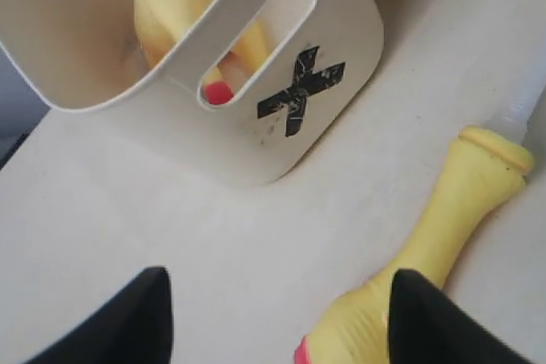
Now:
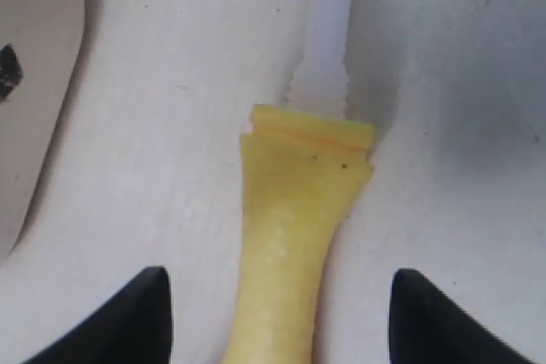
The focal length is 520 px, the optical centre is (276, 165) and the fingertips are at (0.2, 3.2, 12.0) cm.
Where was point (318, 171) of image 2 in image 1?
[491, 165]
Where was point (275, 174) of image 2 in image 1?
[464, 160]
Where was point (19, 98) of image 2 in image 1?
[334, 91]
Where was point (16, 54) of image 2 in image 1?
[344, 69]
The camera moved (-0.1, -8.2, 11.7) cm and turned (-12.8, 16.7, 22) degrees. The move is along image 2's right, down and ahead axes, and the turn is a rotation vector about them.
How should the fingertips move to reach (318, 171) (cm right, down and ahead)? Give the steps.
In image 1: (491, 165)
Lens distortion: small
Without the rotation = (491, 165) rotated by (12.8, -16.7, -22) degrees = (300, 2)
Parallax in y = 2 − 171 = -169 px
Pixels from centre = 2 − 165 = -163 px
Depth = (focal length × move down − pixels from centre × move ahead) / parallax = (520 × (-8.2) − (-163) × 11.7) / (-169) = (-4264 − (-1907.1)) / (-169) = -2356.9 / (-169) = 13.9 cm
Right of the camera = (x − centre x) × depth / focal length = (318 − 276) × 13.9 / 520 = 1.1 cm
Down from the camera = (y − centre y) × depth / focal length = (171 − 165) × 13.9 / 520 = 0.2 cm
From the fingertips = (right, down, depth) − fingertips = (1.1, 0.2, 13.9) − (0.2, 3.2, 12.0) = (0.9, -3.0, 1.9) cm
Between the fingers? no
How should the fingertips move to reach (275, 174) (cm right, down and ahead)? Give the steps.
In image 1: (464, 160)
Lens distortion: small
Without the rotation = (464, 160) rotated by (12.8, -16.7, -22) degrees = (275, 6)
Parallax in y = 6 − 174 = -168 px
Pixels from centre = 6 − 165 = -159 px
Depth = (focal length × move down − pixels from centre × move ahead) / parallax = (520 × (-8.2) − (-159) × 11.7) / (-168) = (-4264 − (-1860.3)) / (-168) = -2403.7 / (-168) = 14.3 cm
Right of the camera = (x − centre x) × depth / focal length = (275 − 276) × 14.3 / 520 = 0.0 cm
Down from the camera = (y − centre y) × depth / focal length = (174 − 165) × 14.3 / 520 = 0.2 cm
From the fingertips = (right, down, depth) − fingertips = (0.0, 0.2, 14.3) − (0.2, 3.2, 12.0) = (-0.2, -3.0, 2.3) cm
Between the fingers? no
